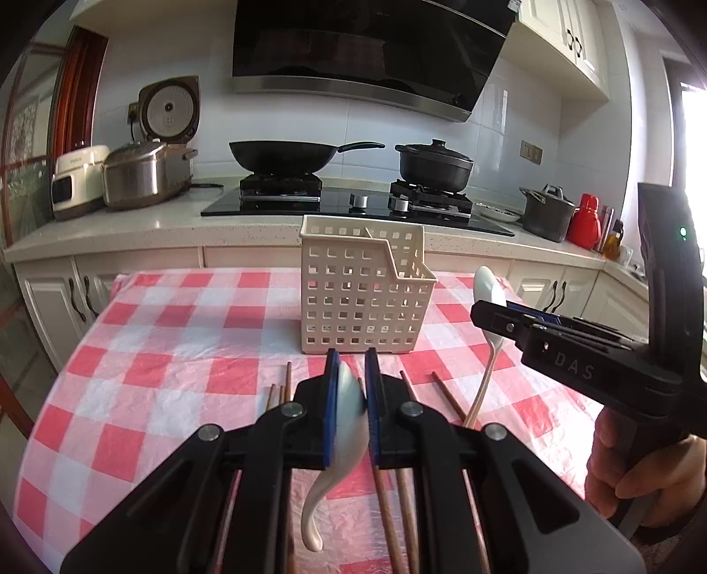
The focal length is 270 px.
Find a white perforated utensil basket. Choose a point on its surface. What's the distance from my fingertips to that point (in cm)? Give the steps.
Where the fingertips would meet: at (351, 361), depth ≈ 13.1 cm
White perforated utensil basket: at (366, 277), depth ≈ 27.5 cm
Forward = object depth − fingertip depth = 27.5 − 13.1 = 14.4 cm
Right of the fingertips ≈ 1.5 cm
Down from the fingertips ≈ -4.7 cm
Distance = √(forward² + right² + down²) = √(14.4² + 1.5² + (-4.7)²) = 15.2 cm
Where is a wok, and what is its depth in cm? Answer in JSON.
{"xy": [261, 156], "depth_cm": 58.5}
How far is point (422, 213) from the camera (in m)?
0.70
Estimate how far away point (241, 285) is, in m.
0.44
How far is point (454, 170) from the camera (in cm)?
68.1
